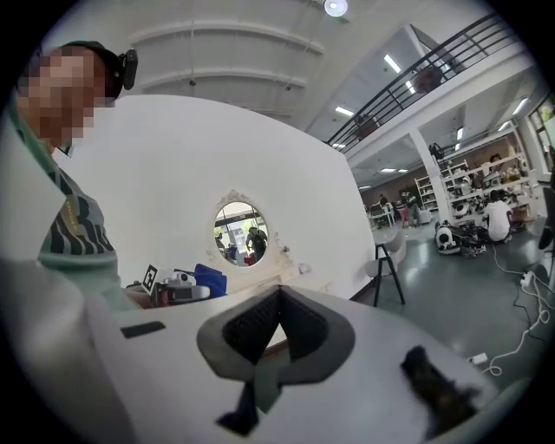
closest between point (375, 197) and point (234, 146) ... point (234, 146)
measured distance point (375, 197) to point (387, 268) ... 571 cm
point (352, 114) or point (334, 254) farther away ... point (352, 114)
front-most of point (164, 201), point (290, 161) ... point (164, 201)
